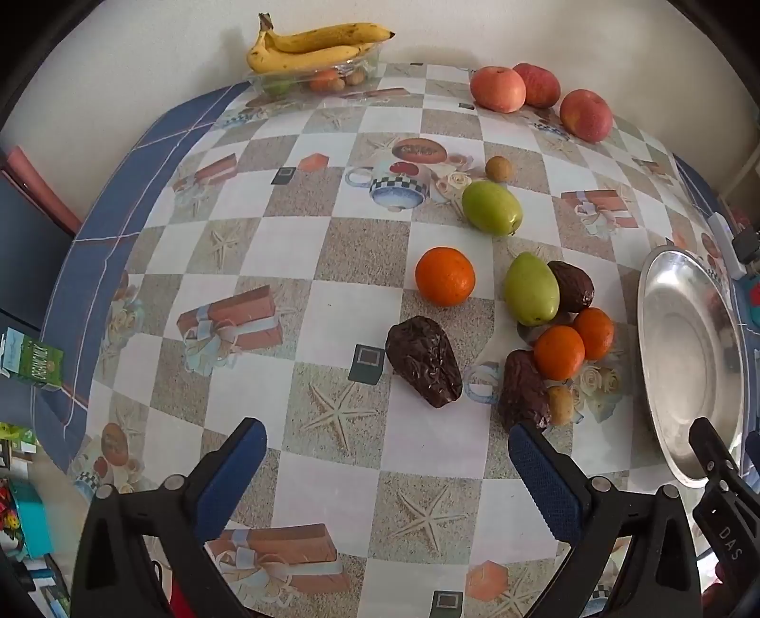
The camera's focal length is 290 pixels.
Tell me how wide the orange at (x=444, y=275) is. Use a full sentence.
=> The real-world width of the orange at (x=444, y=275) is close to 3.7 cm.
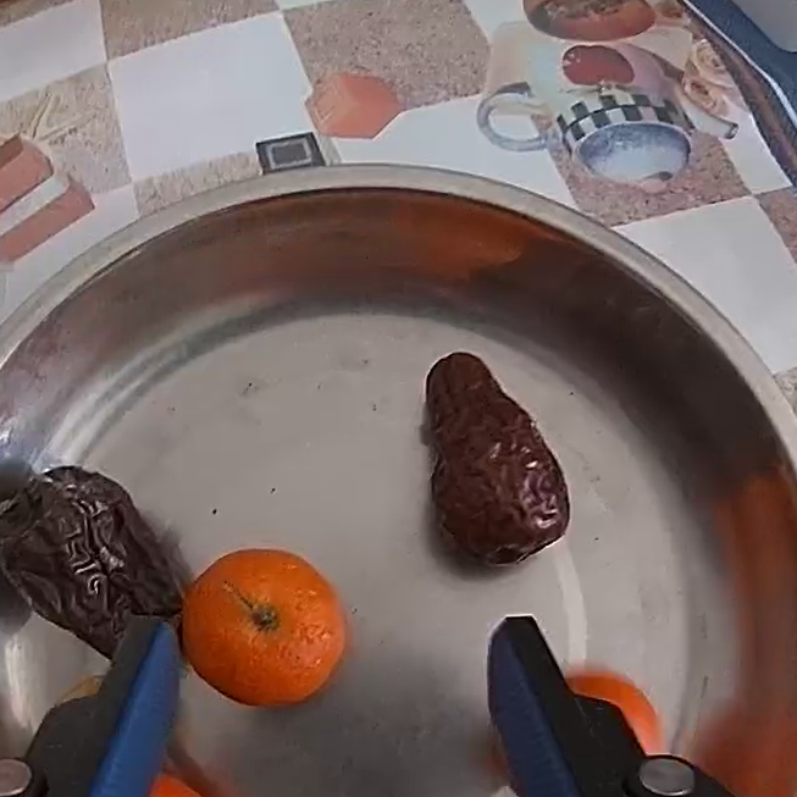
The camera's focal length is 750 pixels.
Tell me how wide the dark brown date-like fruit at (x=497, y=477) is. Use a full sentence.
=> The real-world width of the dark brown date-like fruit at (x=497, y=477) is close to 2.6 cm.
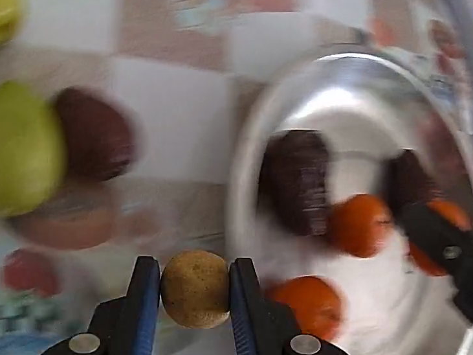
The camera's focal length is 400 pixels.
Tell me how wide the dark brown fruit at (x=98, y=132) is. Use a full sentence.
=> The real-world width of the dark brown fruit at (x=98, y=132) is close to 2.6 cm.
